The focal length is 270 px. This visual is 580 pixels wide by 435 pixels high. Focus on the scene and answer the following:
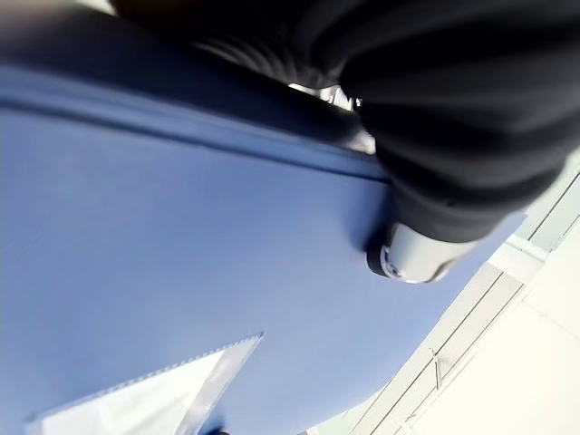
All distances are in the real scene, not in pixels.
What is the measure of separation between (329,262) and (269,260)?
2.3 cm

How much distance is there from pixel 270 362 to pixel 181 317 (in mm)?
55

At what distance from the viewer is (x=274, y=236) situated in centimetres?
7.1

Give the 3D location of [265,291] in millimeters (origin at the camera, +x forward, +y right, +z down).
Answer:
(83, -10, 20)

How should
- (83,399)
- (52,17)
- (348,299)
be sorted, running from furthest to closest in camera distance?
(348,299) > (83,399) > (52,17)

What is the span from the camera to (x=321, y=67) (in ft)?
0.198

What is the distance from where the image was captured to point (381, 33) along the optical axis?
46 mm

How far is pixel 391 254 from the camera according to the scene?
0.294 ft

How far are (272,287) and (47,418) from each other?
67mm

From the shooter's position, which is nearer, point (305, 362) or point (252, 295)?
point (252, 295)

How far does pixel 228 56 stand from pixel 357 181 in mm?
45

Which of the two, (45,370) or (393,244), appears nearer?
(45,370)

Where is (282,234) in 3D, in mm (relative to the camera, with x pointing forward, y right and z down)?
(72, -4, 2)

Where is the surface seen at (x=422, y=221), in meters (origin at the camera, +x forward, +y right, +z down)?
(0.074, 0.034, -0.001)

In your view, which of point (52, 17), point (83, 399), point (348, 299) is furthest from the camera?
point (348, 299)

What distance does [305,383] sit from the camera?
14.6cm

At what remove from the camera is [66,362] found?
6.3 centimetres

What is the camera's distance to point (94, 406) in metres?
0.075

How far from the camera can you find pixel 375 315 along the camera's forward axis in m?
0.135

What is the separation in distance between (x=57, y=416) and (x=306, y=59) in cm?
11.2

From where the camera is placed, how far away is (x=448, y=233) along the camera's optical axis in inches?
2.90

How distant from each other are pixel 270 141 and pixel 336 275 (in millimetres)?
56
